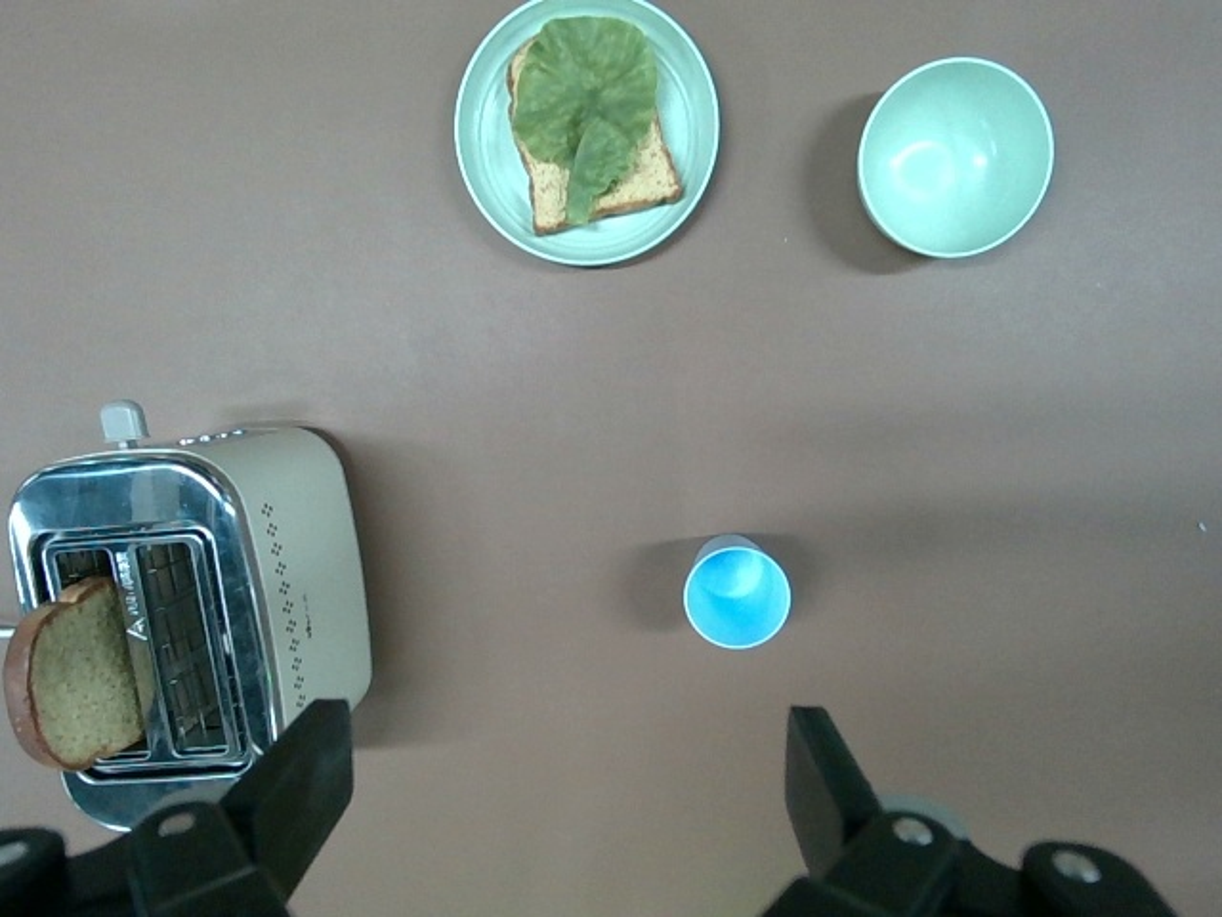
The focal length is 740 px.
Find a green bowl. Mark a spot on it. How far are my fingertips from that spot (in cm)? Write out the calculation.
Where the fingertips would meet: pixel (570, 746), depth ≈ 16.4 cm
Green bowl: pixel (957, 142), depth ≈ 55.2 cm
Forward = object depth − fingertip depth = 55.2 − 16.4 = 38.8 cm
Right of the fingertips ≈ 26.7 cm
Down from the fingertips ≈ -30.6 cm
Distance = √(forward² + right² + down²) = √(38.8² + 26.7² + (-30.6)²) = 56.2 cm
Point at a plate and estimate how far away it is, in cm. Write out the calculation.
Location: (489, 163)
Edge pixels: (455, 133), (718, 133)
Apparent span = 718 − 455 = 263 px
Actual span ≈ 20.0 cm
Depth = focal length × actual span ÷ apparent span = 740 × 20.0 ÷ 263 = 56.3 cm
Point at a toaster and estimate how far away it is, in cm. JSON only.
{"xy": [222, 533], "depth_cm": 44.7}
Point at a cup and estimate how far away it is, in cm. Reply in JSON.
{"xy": [736, 591], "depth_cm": 61.3}
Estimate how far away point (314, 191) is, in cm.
58.9
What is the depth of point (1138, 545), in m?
0.60
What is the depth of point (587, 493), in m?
0.62
